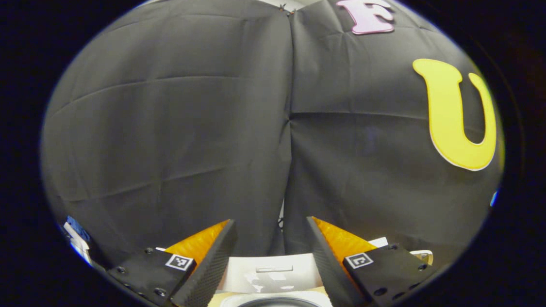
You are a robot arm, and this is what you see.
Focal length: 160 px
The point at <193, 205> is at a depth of 537 millimeters.
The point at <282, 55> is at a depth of 563 millimeters.
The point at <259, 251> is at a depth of 726 millimeters.
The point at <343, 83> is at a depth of 437 millimeters.
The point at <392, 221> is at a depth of 356 millimeters.
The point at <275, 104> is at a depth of 603 millimeters.
